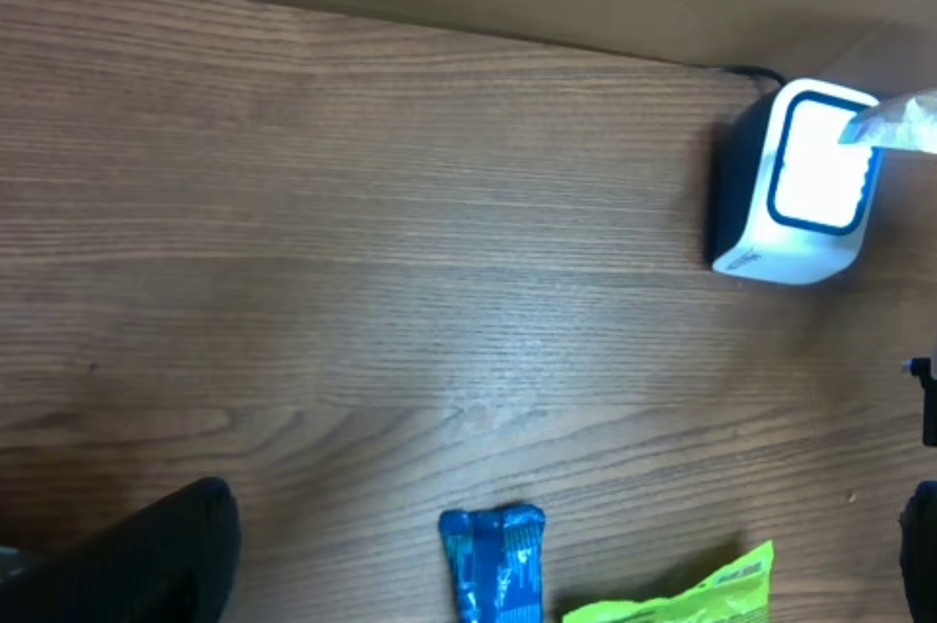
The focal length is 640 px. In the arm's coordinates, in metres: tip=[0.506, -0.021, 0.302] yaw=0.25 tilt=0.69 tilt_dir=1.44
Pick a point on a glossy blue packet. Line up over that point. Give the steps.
Glossy blue packet: at (491, 540)
Where the gripper would land: (411, 431)
Offset right in the picture ≈ 0.047 m
Offset up in the picture ≈ -0.062 m
Picture right, in the arm's axes = (cos(yaw), sin(yaw)) = (cos(0.25), sin(0.25)) = (0.969, 0.247)
Picture up, in the arm's axes = (-sin(yaw), cos(yaw)) = (-0.247, 0.969)
Move = offset right * picture right + offset up * picture up = 0.047 * (0.969, 0.247) + (-0.062) * (-0.247, 0.969) = (0.061, -0.048) m
New position = tip + move = (0.506, -0.021) + (0.061, -0.048) = (0.567, -0.069) m
Distance to move = sqrt(0.061^2 + (-0.048)^2) = 0.078 m
Lined up to begin with (within 0.02 m)? 0.078 >= 0.02, so no
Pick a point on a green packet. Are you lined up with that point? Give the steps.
Green packet: at (717, 612)
Where the gripper would land: (411, 431)
Offset right in the picture ≈ 0.189 m
Offset up in the picture ≈ -0.109 m
Picture right, in the arm's axes = (cos(yaw), sin(yaw)) = (cos(0.25), sin(0.25)) = (0.969, 0.247)
Picture up, in the arm's axes = (-sin(yaw), cos(yaw)) = (-0.247, 0.969)
Move = offset right * picture right + offset up * picture up = 0.189 * (0.969, 0.247) + (-0.109) * (-0.247, 0.969) = (0.210, -0.059) m
New position = tip + move = (0.506, -0.021) + (0.210, -0.059) = (0.716, -0.080) m
Distance to move = sqrt(0.210^2 + (-0.059)^2) = 0.218 m
Lined up (within 0.02 m)? 0.218 >= 0.02, so no
